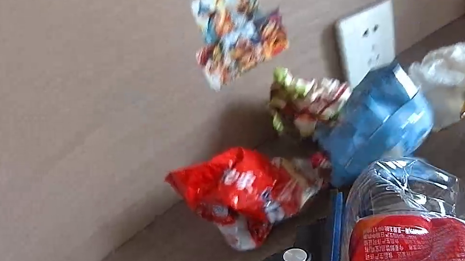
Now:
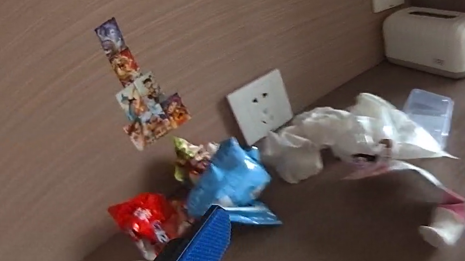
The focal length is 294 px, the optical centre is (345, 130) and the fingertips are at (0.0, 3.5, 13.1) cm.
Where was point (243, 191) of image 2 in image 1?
[415, 136]
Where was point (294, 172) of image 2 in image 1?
[439, 117]
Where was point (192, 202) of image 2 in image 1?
[340, 155]
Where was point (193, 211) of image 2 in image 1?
[341, 167]
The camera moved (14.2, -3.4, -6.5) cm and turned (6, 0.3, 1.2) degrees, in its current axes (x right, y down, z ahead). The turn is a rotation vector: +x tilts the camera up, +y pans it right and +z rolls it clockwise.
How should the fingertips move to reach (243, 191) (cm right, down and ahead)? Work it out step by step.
In image 1: (415, 136)
Lens distortion: small
With the camera's turn undone = (415, 136) rotated by (-6, -0.3, -1.2) degrees = (414, 165)
Parallax in x = 414 - 243 = 171 px
Pixels from centre = 414 - 345 = 69 px
Depth = (focal length × move right - pixels from centre × move ahead) / parallax = (294 × 14.2 - 69 × (-6.5)) / 171 = (4174.8 - (-448.5)) / 171 = 4623.3 / 171 = 27.0 cm
Right of the camera ≈ -9.9 cm
Down from the camera ≈ 6.0 cm
Offset = (right, down, depth) - fingertips = (-9.9, 6.0, 27.0) - (0.0, 3.5, 13.1) = (-9.9, 2.5, 13.9) cm
Between the fingers? no
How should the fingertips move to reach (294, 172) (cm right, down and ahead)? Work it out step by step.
In image 1: (439, 117)
Lens distortion: small
With the camera's turn undone = (439, 117) rotated by (-6, -0.3, -1.2) degrees = (437, 146)
Parallax in x = 437 - 294 = 143 px
Pixels from centre = 437 - 345 = 92 px
Depth = (focal length × move right - pixels from centre × move ahead) / parallax = (294 × 14.2 - 92 × (-6.5)) / 143 = (4174.8 - (-598)) / 143 = 4772.8 / 143 = 33.4 cm
Right of the camera ≈ -5.9 cm
Down from the camera ≈ 4.9 cm
Offset = (right, down, depth) - fingertips = (-5.9, 4.9, 33.4) - (0.0, 3.5, 13.1) = (-5.9, 1.4, 20.3) cm
Between the fingers? no
